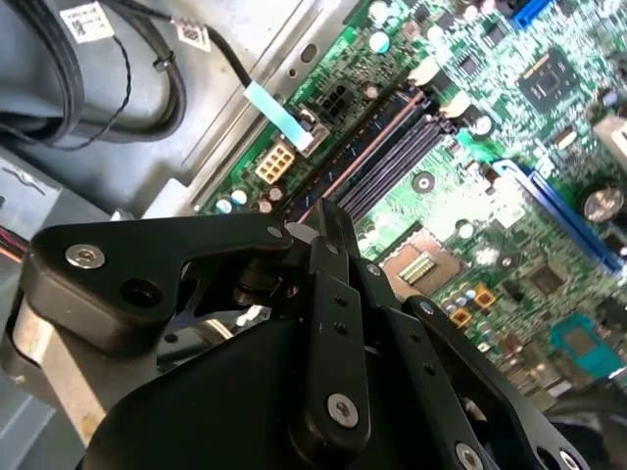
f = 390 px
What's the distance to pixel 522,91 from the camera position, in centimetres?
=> About 18.1 cm.
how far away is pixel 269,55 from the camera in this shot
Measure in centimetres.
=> About 18.7 cm.
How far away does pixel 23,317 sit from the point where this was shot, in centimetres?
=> About 6.7 cm.
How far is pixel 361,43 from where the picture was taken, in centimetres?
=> About 17.1 cm.
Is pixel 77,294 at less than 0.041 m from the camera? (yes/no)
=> No.
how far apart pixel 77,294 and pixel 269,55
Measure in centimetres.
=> About 15.8 cm.
